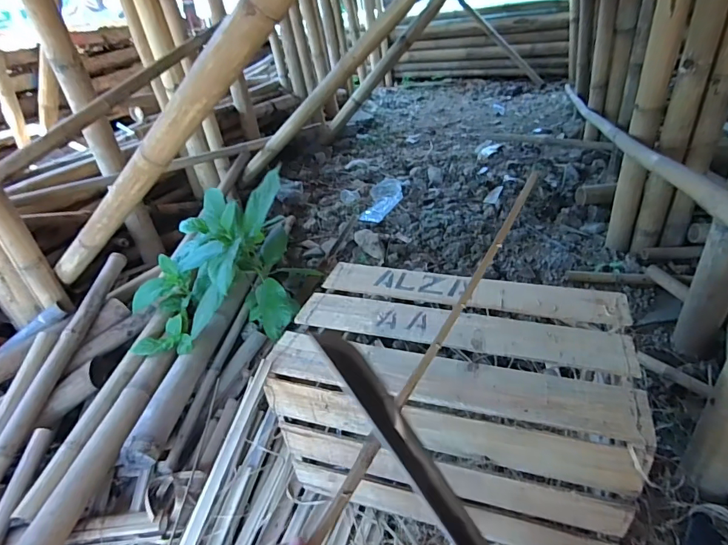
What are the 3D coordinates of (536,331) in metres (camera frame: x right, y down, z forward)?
(0.296, 0.101, 0.704)

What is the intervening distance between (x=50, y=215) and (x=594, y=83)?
2.434 metres

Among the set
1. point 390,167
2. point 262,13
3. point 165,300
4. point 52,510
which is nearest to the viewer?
point 262,13

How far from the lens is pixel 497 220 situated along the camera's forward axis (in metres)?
1.747

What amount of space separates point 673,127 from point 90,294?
179.7cm

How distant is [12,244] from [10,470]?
1.920ft

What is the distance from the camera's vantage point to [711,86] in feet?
3.842

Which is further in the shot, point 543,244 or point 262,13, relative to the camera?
point 543,244

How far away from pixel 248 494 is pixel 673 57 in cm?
159.0

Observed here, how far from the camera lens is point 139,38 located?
1659mm

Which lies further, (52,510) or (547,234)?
(547,234)

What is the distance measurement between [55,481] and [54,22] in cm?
126.7

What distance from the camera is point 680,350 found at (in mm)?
1088

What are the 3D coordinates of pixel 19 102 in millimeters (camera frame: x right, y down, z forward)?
(-1610, -797, 2050)

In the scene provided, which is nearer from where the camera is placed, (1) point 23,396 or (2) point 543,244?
(1) point 23,396

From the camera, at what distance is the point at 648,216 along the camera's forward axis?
1.375 meters

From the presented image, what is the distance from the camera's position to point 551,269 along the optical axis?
56.62 inches

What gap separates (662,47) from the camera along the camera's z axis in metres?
1.164

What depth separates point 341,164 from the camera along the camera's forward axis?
2363 mm

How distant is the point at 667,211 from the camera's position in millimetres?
1361

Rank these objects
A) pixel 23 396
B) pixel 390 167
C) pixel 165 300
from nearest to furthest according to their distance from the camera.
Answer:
pixel 23 396 → pixel 165 300 → pixel 390 167

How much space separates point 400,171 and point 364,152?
43.8 centimetres

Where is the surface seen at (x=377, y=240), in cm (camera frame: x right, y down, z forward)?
(5.6, -12.4, 163.5)
